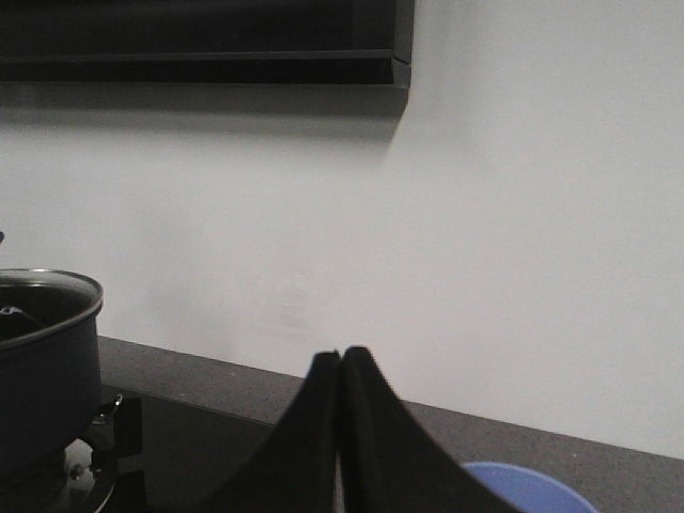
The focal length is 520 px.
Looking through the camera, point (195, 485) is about 0.396 metres away.
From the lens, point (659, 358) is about 0.452 metres away.
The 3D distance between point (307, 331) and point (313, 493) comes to 0.510 metres.
